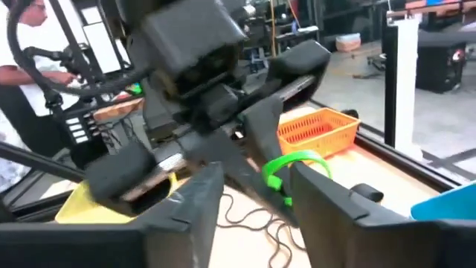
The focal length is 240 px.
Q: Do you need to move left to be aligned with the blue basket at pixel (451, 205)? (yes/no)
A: No
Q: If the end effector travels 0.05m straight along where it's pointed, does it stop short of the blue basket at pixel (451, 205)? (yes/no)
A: Yes
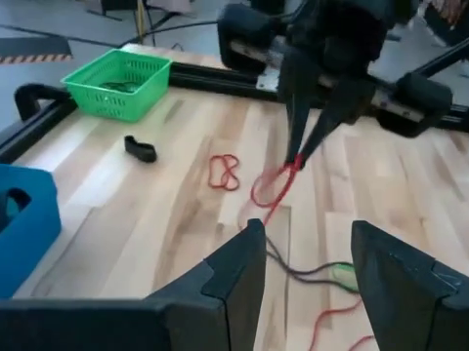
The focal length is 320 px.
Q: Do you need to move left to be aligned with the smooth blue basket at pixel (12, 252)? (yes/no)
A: Yes
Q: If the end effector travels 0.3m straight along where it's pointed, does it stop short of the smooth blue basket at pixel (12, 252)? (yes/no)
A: No
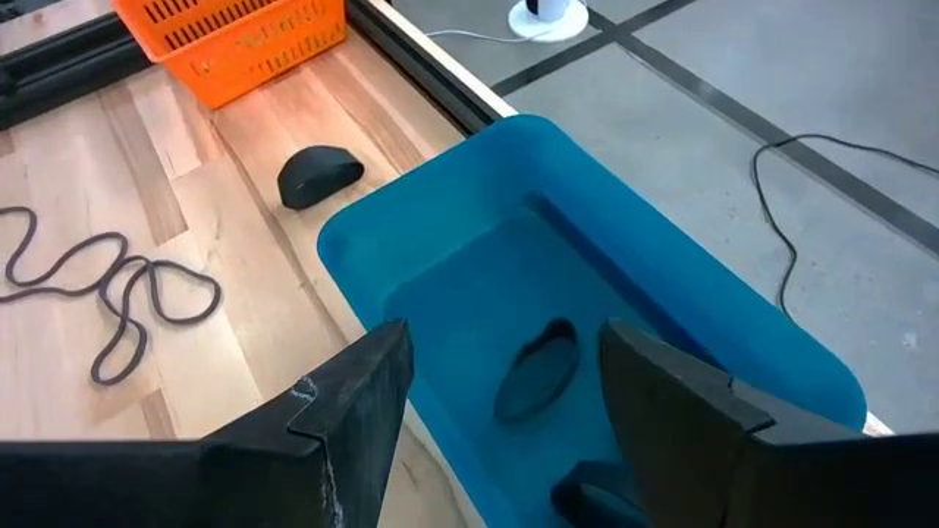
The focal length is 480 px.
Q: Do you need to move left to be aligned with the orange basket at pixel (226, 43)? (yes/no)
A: Yes
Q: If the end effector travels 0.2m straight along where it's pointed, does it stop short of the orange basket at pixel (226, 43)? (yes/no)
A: Yes
